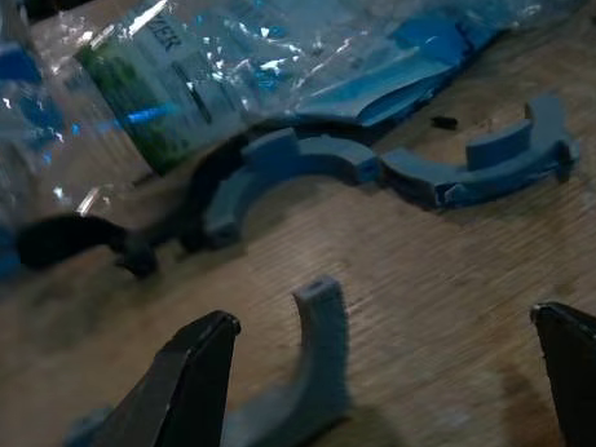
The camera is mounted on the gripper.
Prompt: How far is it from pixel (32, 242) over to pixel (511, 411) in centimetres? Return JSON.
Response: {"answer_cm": 17.9}

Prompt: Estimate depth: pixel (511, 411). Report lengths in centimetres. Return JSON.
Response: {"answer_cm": 11.7}

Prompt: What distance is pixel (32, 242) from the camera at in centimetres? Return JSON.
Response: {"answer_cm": 20.7}

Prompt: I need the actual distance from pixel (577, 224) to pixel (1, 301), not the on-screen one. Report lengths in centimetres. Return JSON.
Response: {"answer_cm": 21.4}

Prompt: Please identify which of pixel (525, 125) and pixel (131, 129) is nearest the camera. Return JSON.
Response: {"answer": "pixel (525, 125)"}

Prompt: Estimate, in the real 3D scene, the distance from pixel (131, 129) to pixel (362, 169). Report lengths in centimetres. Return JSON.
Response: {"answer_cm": 9.3}

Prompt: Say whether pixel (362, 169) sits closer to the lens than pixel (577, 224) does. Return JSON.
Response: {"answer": false}

